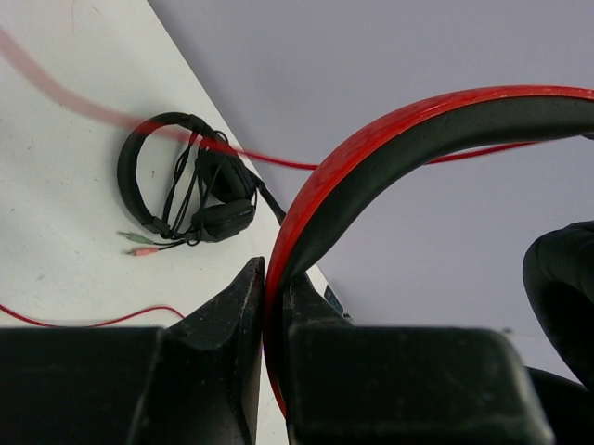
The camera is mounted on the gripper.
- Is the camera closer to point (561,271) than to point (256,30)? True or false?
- True
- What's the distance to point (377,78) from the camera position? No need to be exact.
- 18 inches
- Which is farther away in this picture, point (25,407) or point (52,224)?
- Point (52,224)
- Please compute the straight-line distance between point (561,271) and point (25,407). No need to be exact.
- 7 inches
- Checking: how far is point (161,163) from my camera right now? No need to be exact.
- 19 inches
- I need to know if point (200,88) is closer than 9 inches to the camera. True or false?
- False
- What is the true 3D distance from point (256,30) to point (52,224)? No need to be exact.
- 13 inches
